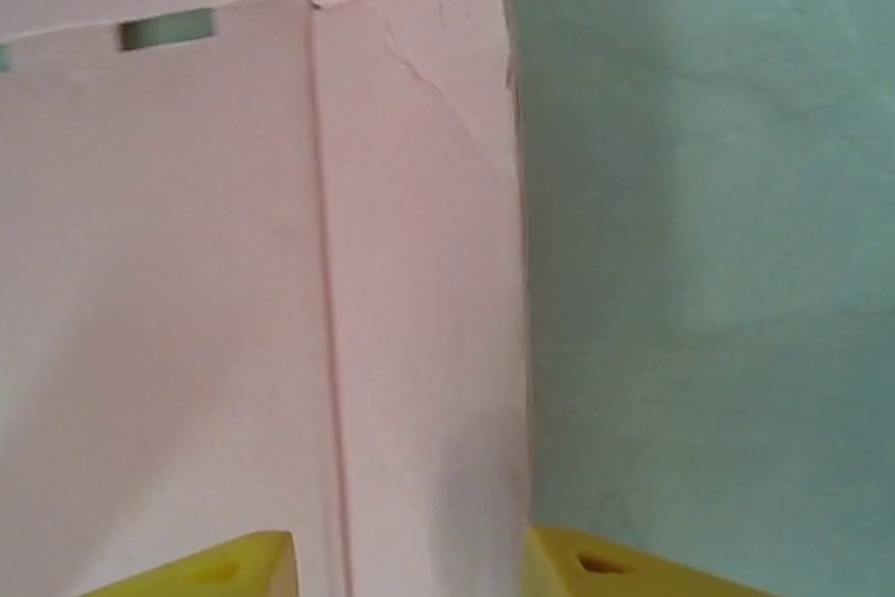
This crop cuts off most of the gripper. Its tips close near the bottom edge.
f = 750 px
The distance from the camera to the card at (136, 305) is 14.2 centimeters.
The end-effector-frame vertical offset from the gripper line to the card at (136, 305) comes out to 0.7 centimeters up.
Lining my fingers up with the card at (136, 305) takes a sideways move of 5.1 centimeters to the left.
